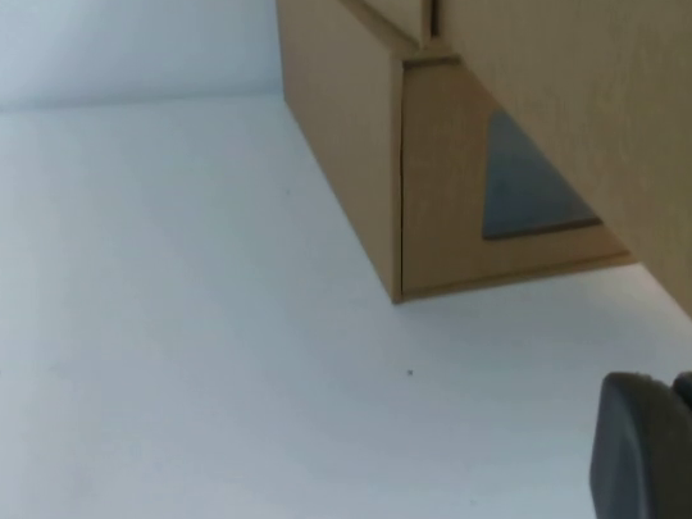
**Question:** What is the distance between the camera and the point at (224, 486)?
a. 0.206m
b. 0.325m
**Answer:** b

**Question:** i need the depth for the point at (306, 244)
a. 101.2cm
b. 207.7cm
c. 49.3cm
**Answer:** c

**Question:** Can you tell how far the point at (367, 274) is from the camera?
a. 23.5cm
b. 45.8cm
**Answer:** b

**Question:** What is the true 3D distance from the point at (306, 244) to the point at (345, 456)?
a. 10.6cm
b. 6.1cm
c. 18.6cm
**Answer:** c

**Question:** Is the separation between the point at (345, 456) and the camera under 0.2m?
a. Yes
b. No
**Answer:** b

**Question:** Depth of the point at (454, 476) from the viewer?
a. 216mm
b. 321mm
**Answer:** b

